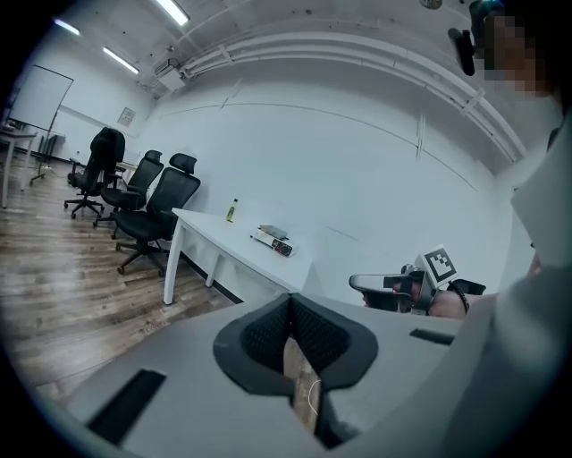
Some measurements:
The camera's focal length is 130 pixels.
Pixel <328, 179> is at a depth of 1069 mm.
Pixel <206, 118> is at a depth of 1593 mm.
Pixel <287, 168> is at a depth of 1177 mm.
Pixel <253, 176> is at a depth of 1273 mm.
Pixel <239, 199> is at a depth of 1307 mm.
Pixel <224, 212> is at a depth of 1351 mm.
